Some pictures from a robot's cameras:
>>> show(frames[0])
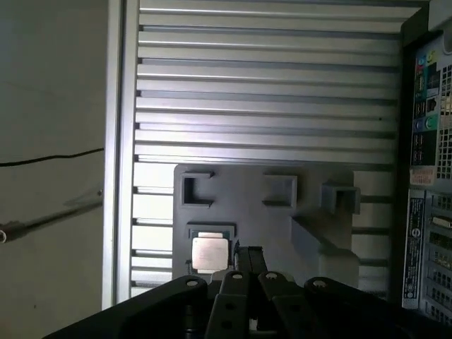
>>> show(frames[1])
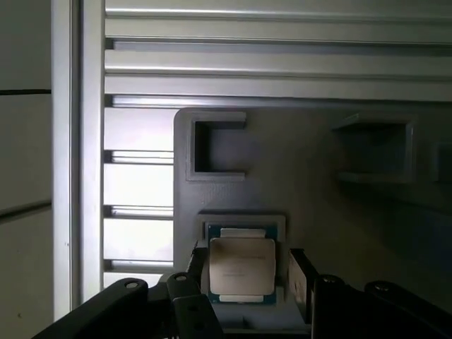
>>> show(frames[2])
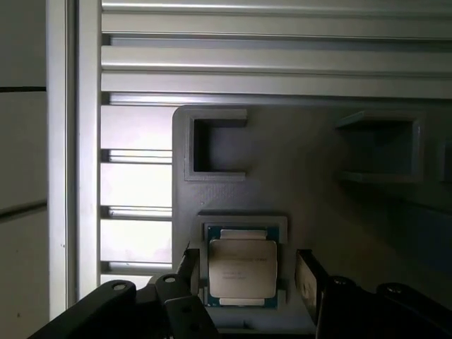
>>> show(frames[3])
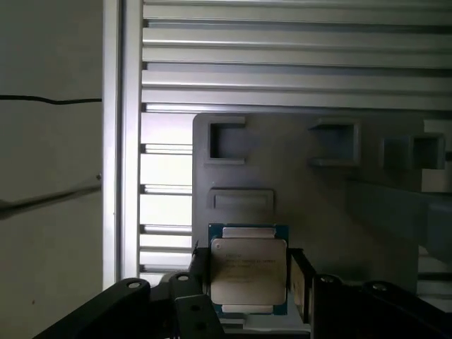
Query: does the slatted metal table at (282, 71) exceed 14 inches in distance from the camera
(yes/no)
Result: no
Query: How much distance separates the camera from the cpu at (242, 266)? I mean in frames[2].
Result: roughly 7 inches
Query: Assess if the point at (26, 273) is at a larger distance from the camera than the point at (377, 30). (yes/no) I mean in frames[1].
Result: yes
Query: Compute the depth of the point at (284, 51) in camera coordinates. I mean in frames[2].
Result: roughly 7 inches
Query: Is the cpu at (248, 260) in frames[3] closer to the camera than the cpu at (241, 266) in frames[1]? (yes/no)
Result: yes
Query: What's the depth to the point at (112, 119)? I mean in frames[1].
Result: roughly 8 inches
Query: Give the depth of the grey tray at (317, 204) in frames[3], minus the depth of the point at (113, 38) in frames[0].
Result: -3 inches
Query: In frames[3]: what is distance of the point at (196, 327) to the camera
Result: roughly 3 inches
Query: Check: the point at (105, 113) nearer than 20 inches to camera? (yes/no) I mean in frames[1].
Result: yes
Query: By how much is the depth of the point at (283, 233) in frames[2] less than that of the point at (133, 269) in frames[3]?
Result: 4 inches
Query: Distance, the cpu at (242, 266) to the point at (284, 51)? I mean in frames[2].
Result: roughly 6 inches
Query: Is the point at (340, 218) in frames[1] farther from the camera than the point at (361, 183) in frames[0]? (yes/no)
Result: no
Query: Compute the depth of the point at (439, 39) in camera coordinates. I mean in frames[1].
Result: roughly 8 inches
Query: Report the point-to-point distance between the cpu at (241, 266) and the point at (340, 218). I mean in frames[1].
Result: roughly 3 inches
